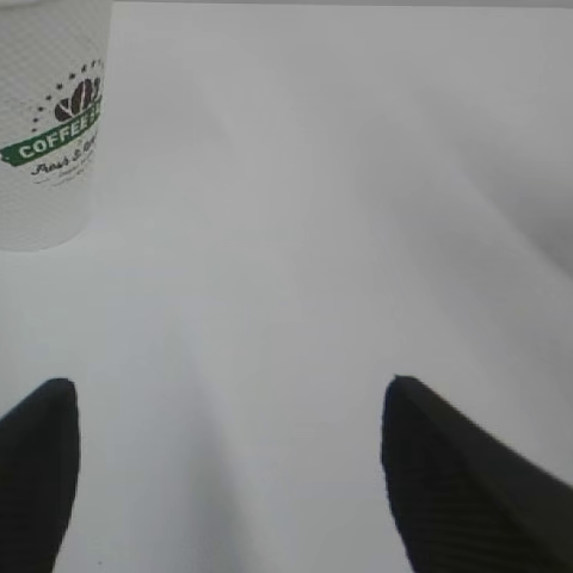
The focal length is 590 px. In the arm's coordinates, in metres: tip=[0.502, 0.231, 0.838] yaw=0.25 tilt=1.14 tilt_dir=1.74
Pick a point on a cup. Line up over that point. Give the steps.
Cup: pixel (6, 118)
Spot straight below the gripper: (182, 556)
Offset right in the picture ≈ -0.073 m
Offset up in the picture ≈ 0.109 m
Picture right, in the arm's axes = (cos(yaw), sin(yaw)) = (cos(0.25), sin(0.25)) = (0.969, 0.247)
Picture up, in the arm's axes = (-sin(yaw), cos(yaw)) = (-0.247, 0.969)
Move = offset right × picture right + offset up × picture up = -0.073 × (0.969, 0.247) + 0.109 × (-0.247, 0.969) = (-0.098, 0.088) m
Target = tip + move = (0.502, 0.231) + (-0.098, 0.088) = (0.404, 0.319) m
Length of the move = √((-0.098)² + 0.088²) = 0.132 m
Lined up to begin with (within 0.02 m)? 0.132 ≥ 0.02, so no
